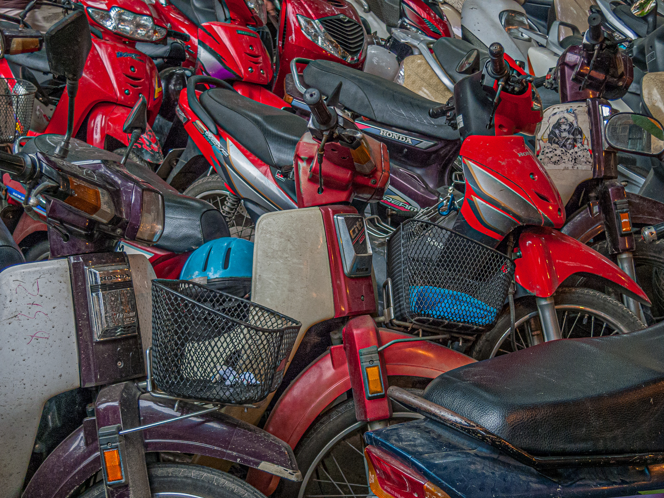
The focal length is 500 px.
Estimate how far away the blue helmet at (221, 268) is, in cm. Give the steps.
Endpoints: (180, 272), (252, 272)
Actual span ≈ 23.1 cm
Span in pixels = 252 - 180 = 72 px
Distance from the camera = focal length × actual span / span in pixels = 500 × 23.1 / 72 = 160.4 cm
